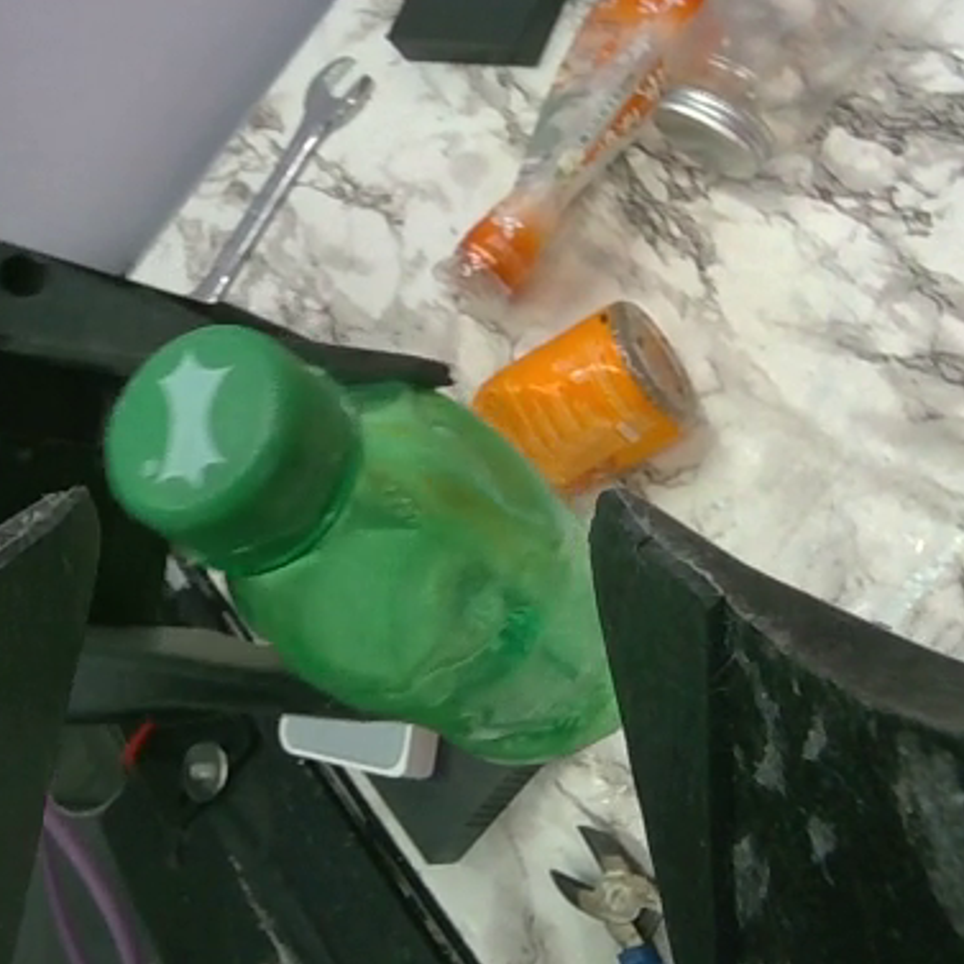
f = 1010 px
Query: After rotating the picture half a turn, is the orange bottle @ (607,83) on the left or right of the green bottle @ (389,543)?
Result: left
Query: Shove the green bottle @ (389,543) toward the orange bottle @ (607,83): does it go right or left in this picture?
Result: right
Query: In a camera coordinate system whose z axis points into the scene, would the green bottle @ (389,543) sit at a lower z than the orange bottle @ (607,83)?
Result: yes
